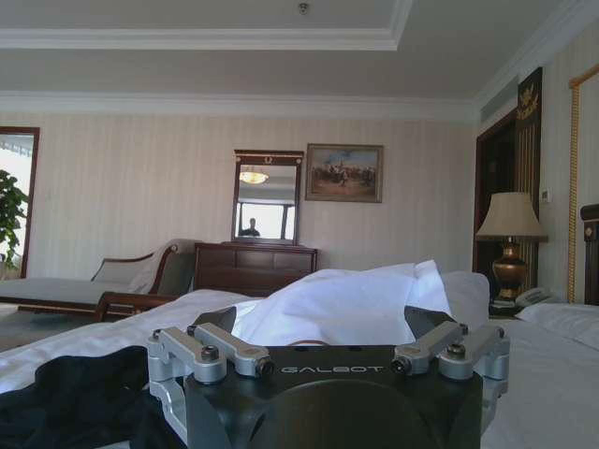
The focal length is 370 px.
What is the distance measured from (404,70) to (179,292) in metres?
2.88

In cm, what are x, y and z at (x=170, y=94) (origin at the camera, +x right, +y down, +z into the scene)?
(-139.8, -144.5, 397.7)

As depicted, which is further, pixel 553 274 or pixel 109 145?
pixel 109 145

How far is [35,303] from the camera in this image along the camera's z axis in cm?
329.4

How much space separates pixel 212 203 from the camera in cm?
392.5

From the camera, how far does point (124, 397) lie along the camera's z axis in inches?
20.09

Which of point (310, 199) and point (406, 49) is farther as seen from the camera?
point (310, 199)

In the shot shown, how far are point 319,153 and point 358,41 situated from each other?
1.21m

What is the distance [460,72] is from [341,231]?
5.921ft

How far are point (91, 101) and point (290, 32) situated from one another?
2.56m

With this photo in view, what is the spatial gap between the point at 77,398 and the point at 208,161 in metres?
3.67

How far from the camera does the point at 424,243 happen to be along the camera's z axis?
3712 mm

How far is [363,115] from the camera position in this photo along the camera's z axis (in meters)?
3.84

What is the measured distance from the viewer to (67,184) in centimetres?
407.5

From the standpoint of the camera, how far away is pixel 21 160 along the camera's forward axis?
4208 millimetres

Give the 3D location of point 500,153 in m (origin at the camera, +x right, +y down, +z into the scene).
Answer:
(1.889, -0.705, 3.464)

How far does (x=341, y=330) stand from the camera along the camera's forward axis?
374 mm

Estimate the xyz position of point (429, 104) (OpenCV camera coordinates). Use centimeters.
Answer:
(132.6, -127.9, 378.1)

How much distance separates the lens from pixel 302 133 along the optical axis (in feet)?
12.74

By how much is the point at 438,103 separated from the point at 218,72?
7.256 ft

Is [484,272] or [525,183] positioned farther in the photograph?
[484,272]

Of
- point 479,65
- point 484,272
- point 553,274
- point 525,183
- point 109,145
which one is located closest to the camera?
point 553,274

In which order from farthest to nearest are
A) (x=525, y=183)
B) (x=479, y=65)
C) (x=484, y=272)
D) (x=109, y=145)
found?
(x=109, y=145) → (x=484, y=272) → (x=479, y=65) → (x=525, y=183)
